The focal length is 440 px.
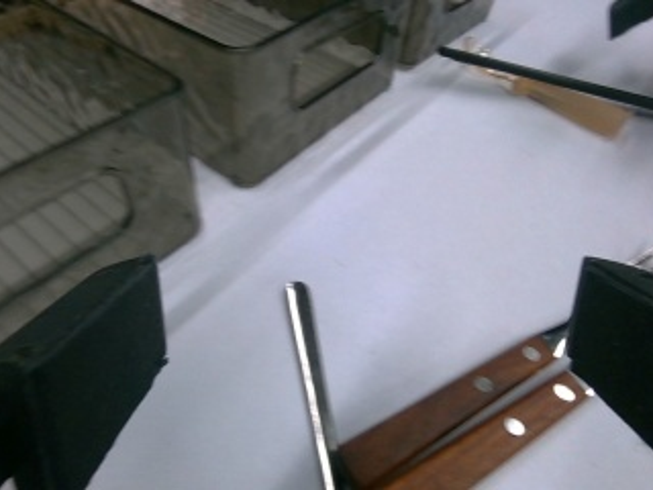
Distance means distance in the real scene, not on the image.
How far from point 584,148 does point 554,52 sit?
0.428 ft

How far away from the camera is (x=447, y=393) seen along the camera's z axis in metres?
0.165

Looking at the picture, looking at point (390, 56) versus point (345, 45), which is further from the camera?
point (345, 45)

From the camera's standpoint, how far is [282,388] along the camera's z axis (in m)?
0.171

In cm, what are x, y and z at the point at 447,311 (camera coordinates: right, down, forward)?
(5.5, 3.0, 20.0)

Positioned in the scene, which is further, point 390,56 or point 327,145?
point 390,56

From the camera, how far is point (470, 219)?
0.781ft

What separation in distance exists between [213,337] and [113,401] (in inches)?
4.32

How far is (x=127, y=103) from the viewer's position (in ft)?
0.634

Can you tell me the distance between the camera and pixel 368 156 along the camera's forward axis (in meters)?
0.263

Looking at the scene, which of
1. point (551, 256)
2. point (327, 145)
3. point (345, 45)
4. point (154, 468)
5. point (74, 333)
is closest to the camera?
point (74, 333)

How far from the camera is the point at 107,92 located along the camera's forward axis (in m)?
0.203

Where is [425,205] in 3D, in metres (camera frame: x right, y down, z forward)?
(0.054, -0.022, 0.242)

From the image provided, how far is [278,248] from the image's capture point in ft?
0.702

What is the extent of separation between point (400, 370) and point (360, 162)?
0.418ft

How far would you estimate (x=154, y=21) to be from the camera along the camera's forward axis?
192 millimetres

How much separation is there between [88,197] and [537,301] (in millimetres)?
224
